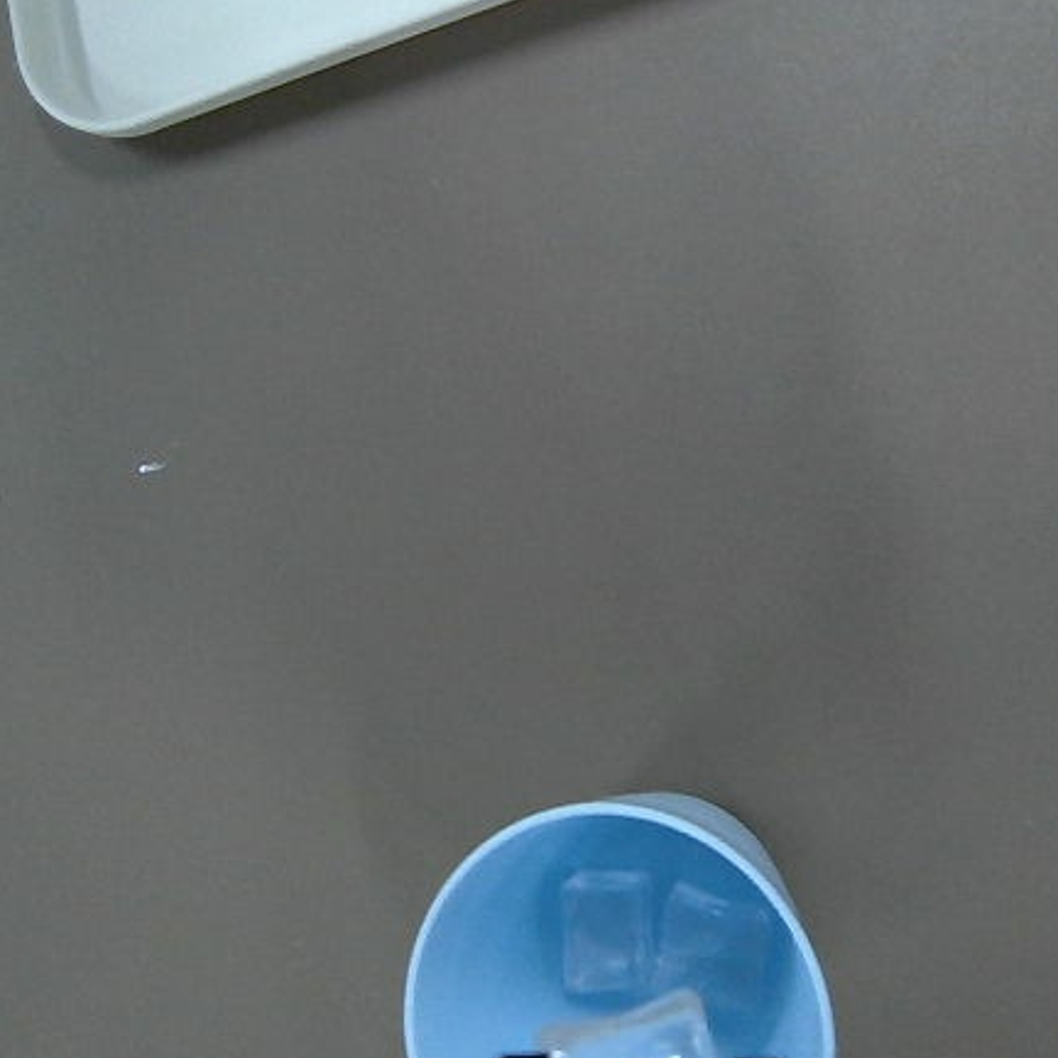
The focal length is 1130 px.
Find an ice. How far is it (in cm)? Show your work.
Position in the image: (608, 953)
Edge pixels: (607, 870), (607, 993)
Span in the image = 993 - 870 = 123 px
Actual span ≈ 2.8 cm
Depth = focal length · actual span / span in the image = 1130 · 2.8 / 123 = 25.7 cm
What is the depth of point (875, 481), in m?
0.276
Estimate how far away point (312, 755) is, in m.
0.303
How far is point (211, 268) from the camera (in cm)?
32.4
